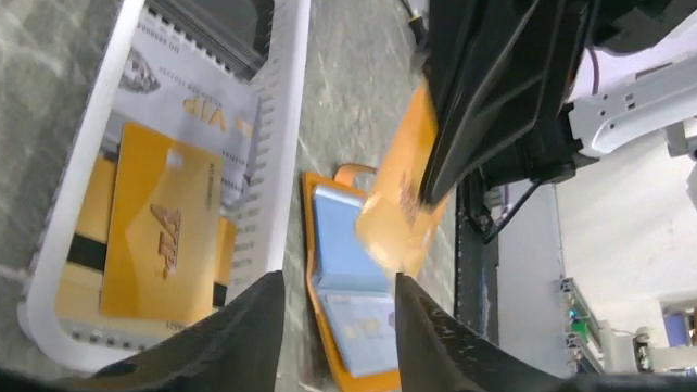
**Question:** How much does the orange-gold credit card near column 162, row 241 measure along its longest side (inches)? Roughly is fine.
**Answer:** Roughly 3 in.

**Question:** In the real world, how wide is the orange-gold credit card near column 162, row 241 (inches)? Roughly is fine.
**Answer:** Roughly 2 in.

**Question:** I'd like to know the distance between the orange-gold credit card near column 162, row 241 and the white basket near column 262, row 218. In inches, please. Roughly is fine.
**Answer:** Roughly 2 in.

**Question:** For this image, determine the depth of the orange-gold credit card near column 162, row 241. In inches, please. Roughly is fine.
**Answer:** Roughly 8 in.

